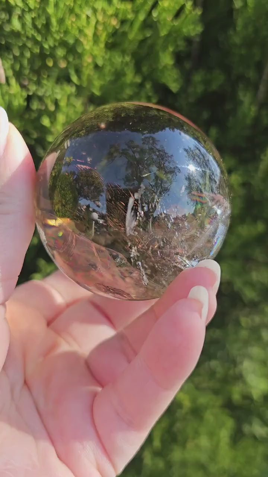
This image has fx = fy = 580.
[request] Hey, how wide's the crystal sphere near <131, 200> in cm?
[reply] ~6.2 cm.
